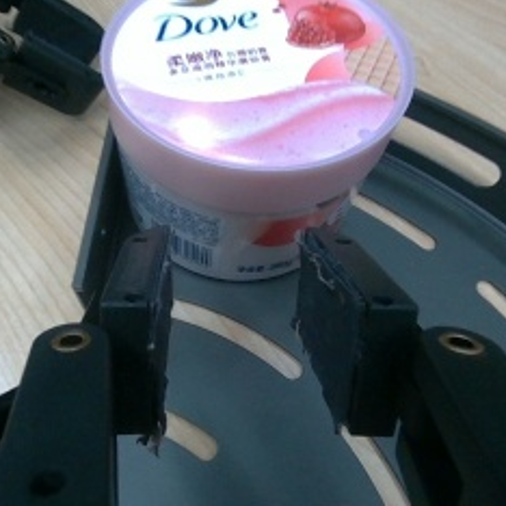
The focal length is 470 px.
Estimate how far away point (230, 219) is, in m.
0.144
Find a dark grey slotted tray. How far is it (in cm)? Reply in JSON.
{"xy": [284, 463], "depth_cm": 15.3}
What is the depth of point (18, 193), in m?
0.208
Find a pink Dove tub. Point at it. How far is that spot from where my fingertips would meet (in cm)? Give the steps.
Where the fingertips would meet: pixel (226, 273), depth: about 11.2 cm
Pink Dove tub: pixel (258, 74), depth: about 14.1 cm
Forward = object depth - fingertip depth = 14.1 - 11.2 = 2.9 cm
Right of the fingertips: about 1.2 cm
Down from the fingertips: about -5.8 cm
Straight-line distance = sqrt(forward^2 + right^2 + down^2) = sqrt(2.9^2 + 1.2^2 + (-5.8)^2) = 6.6 cm
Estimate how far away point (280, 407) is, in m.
0.162
